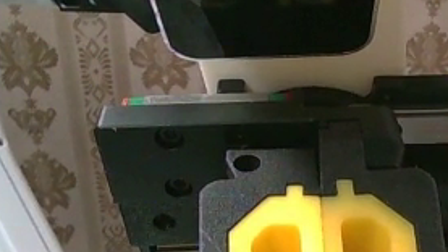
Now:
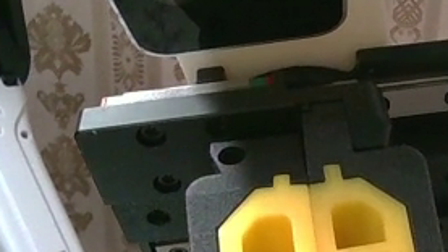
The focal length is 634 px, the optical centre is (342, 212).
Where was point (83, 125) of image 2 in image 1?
moved
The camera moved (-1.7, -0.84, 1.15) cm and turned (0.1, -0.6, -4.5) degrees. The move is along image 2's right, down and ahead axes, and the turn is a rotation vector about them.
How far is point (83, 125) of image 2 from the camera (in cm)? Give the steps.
Match in image 1: it moved, so can't triangulate
Estimated depth ≈ 14.2 cm
